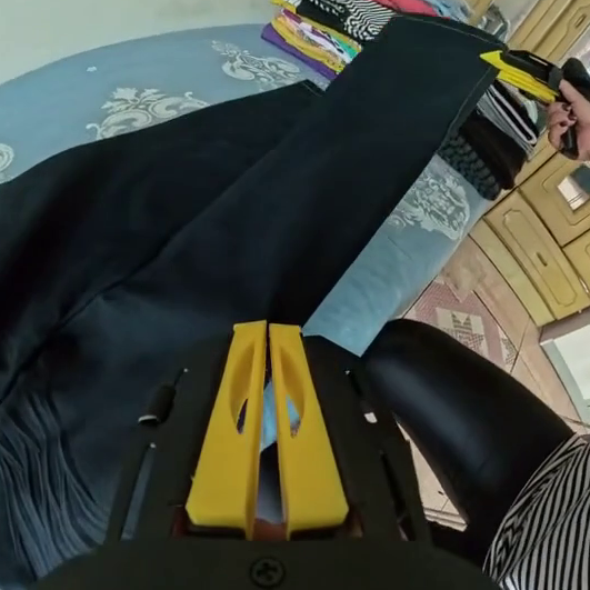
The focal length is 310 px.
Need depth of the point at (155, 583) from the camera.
3.6 cm.

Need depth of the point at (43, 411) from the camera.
22.9 cm.

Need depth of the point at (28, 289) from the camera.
26.9 cm.

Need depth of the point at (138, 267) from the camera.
34.1 cm.

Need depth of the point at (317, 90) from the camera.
67.8 cm.

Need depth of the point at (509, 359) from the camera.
127.9 cm.

